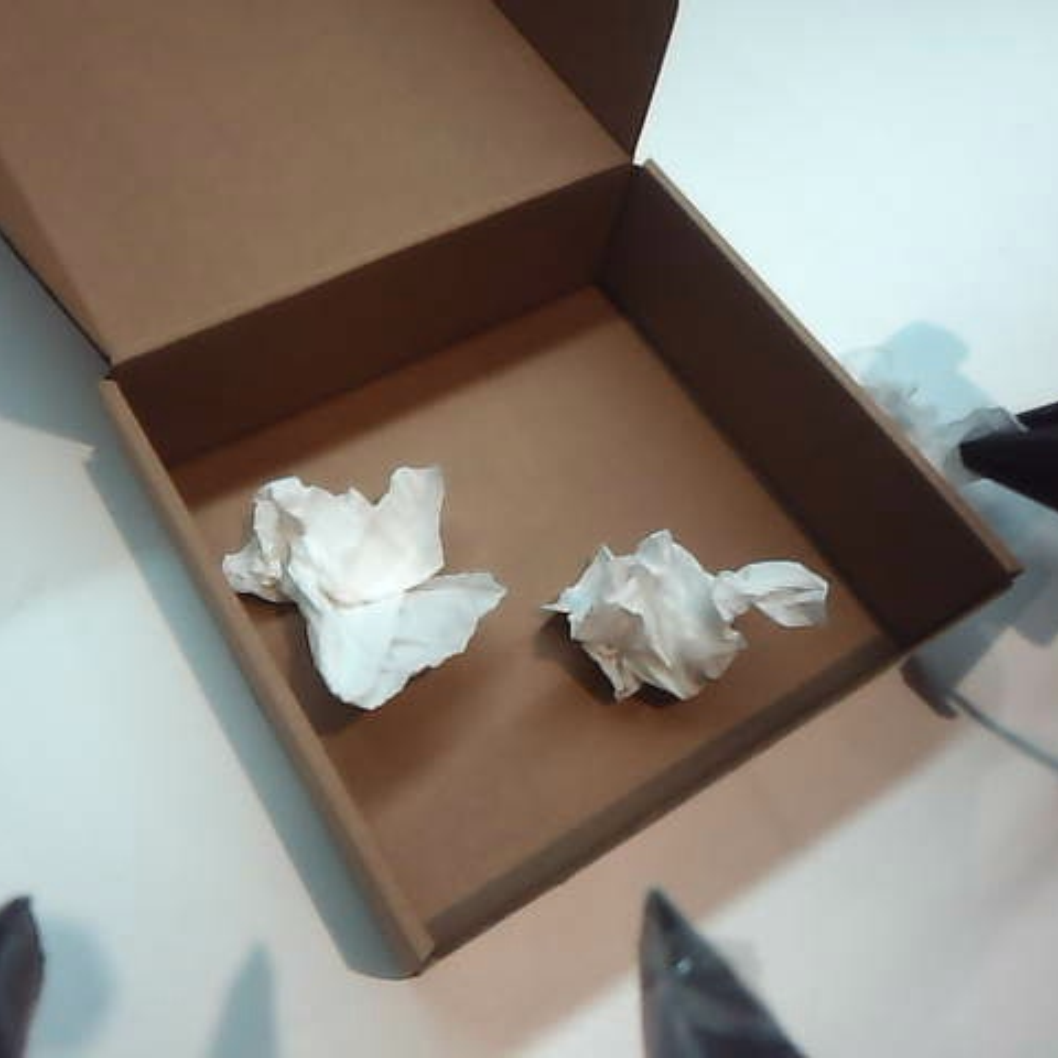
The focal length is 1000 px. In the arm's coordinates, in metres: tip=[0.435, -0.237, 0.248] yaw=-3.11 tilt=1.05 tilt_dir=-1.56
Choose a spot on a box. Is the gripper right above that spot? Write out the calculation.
Box: pixel (355, 236)
Going straight down, the gripper lands: below the picture
Gap right in the picture ≈ -0.014 m
Gap up in the picture ≈ 0.234 m
Picture right, in the arm's axes = (cos(yaw), sin(yaw)) = (cos(-3.11), sin(-3.11)) = (-1.000, -0.032)
Picture up, in the arm's axes = (-sin(yaw), cos(yaw)) = (0.032, -1.000)
Move = gap right × picture right + gap up × picture up = -0.014 × (-1.000, -0.032) + 0.234 × (0.032, -1.000) = (0.021, -0.234) m
Target = tip + move = (0.435, -0.237) + (0.021, -0.234) = (0.456, -0.471) m
Distance to move = √(0.021² + (-0.234)²) = 0.235 m
Lined up (within 0.02 m)? 0.235 ≥ 0.02, so no
